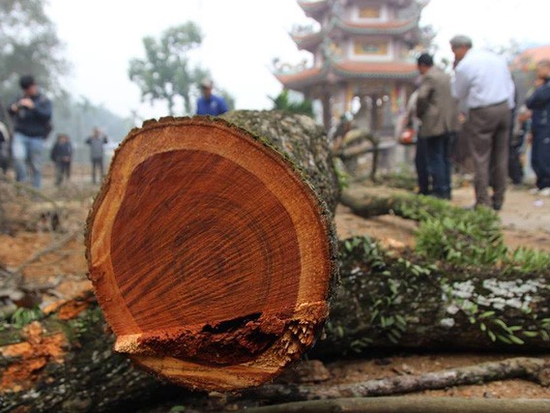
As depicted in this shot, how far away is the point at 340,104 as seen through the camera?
19.1 meters

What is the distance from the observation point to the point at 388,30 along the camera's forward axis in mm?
18247

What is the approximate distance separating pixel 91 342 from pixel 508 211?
4819mm

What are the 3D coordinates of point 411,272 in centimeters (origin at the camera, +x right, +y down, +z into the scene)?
(58, 28, 192)

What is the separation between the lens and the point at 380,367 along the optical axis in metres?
1.82

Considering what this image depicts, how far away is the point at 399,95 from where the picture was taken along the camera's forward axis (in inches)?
752

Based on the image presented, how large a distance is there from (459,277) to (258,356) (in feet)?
3.80

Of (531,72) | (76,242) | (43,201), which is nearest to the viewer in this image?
(76,242)

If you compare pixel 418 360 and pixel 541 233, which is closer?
pixel 418 360

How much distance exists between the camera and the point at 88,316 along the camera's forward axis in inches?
64.3

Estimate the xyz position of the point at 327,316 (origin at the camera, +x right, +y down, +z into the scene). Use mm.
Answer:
(122, 258, 1045)

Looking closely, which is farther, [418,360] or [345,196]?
[345,196]

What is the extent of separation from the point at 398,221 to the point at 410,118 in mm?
1699

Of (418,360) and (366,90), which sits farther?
(366,90)

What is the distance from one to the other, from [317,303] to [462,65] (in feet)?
12.7

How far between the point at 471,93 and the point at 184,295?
12.9 feet

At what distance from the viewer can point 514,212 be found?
501 centimetres

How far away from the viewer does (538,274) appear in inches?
72.8

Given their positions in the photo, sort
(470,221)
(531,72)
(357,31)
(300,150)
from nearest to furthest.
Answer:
(300,150) < (470,221) < (531,72) < (357,31)

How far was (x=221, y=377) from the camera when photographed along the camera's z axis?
1.11 metres

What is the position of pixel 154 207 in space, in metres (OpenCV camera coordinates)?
(-0.31, 0.00, 1.13)

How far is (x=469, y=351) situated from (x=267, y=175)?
4.39 ft

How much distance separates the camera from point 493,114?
164 inches
